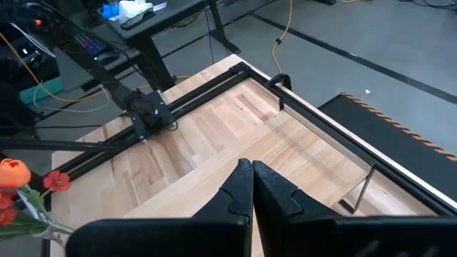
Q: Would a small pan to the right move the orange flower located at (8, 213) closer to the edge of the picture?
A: yes
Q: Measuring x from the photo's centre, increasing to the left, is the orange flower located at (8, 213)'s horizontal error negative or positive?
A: positive
